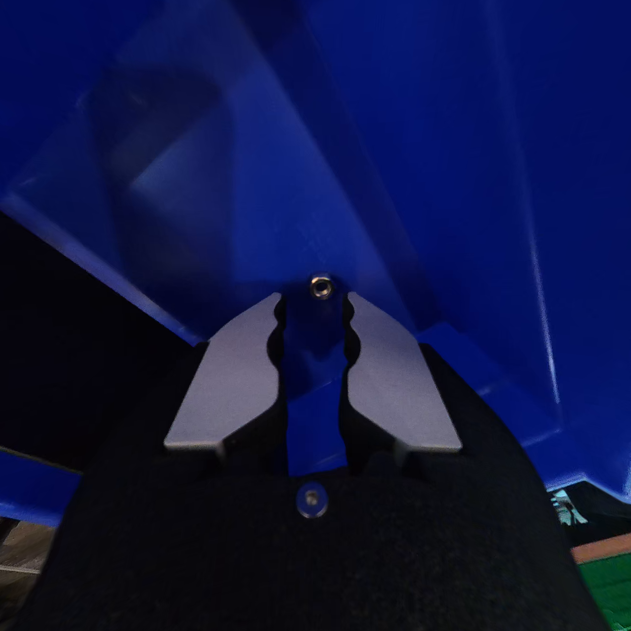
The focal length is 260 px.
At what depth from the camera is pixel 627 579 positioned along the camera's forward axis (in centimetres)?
74.0

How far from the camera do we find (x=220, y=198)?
0.383ft

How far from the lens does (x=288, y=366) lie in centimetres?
17.9

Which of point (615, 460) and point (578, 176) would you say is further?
point (615, 460)

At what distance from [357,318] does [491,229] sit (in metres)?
0.053

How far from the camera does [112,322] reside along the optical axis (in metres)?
0.117

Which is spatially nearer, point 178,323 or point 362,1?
point 362,1

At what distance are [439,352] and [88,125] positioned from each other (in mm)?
192

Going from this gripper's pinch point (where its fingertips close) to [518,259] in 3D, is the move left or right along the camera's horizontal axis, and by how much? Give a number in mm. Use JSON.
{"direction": "right", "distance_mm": 53}

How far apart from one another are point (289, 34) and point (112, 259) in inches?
4.62

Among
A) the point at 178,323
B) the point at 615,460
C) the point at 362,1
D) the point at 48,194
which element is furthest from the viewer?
the point at 178,323

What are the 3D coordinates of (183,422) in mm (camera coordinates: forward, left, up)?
(67, 33, -27)

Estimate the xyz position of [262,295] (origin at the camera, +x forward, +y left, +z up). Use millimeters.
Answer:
(147, 29, 11)

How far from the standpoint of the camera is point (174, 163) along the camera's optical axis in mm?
108

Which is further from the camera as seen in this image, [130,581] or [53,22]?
[53,22]

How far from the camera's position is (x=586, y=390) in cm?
7.7

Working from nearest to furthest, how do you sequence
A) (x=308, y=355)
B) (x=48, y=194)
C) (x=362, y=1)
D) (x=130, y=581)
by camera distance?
(x=130, y=581) < (x=362, y=1) < (x=48, y=194) < (x=308, y=355)

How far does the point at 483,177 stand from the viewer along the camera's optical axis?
60 millimetres

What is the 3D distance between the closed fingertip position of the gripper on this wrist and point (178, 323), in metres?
0.079

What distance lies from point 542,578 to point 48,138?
7.18 inches

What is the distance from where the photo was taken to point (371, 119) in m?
0.092

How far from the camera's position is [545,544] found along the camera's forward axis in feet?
0.154

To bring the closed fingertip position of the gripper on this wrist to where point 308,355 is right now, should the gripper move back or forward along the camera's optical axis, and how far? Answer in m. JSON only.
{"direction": "forward", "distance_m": 0.032}

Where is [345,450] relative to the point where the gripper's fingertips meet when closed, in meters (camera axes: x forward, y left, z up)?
(0.008, -0.018, -0.086)

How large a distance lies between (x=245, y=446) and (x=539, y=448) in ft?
0.390

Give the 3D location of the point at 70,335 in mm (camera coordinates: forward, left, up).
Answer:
(100, 92, -8)

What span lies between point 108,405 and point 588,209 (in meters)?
0.143
